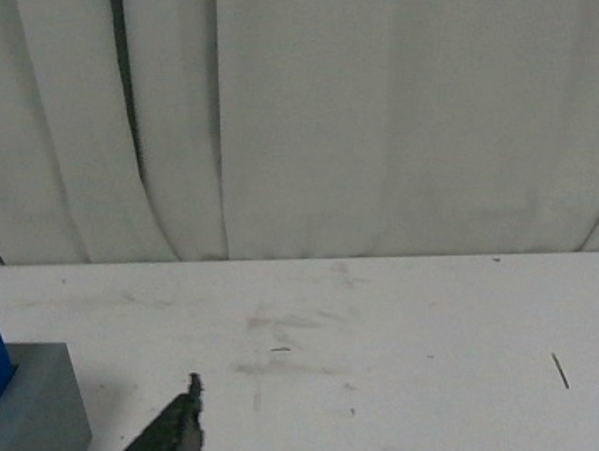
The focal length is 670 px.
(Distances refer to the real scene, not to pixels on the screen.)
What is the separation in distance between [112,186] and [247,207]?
0.11 m

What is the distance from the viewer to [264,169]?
0.56 metres

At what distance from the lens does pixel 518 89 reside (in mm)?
514

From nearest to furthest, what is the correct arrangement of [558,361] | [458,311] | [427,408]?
[427,408]
[558,361]
[458,311]

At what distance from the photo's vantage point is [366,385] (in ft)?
1.56

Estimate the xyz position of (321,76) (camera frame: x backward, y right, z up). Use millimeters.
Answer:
(-509, 17, 113)

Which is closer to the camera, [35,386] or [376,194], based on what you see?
[35,386]

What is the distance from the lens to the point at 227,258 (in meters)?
0.63

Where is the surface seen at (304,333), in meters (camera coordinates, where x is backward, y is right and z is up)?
(-0.531, 0.004, -0.087)

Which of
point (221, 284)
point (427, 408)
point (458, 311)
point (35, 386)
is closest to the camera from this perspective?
point (35, 386)

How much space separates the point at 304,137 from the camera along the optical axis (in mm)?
540

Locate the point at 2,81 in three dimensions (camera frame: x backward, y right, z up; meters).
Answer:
(-0.516, -0.225, 0.109)

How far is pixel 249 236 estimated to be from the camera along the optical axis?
607 millimetres

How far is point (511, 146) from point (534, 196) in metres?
0.06

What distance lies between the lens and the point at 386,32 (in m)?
0.49

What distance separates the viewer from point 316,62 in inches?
19.80

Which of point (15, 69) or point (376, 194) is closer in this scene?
point (15, 69)

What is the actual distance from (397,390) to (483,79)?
0.24m

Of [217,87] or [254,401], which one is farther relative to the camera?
[217,87]

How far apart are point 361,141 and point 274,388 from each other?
20.9 cm

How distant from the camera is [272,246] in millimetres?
617

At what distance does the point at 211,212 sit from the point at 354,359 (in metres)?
0.19

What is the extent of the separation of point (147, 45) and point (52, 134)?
0.363ft
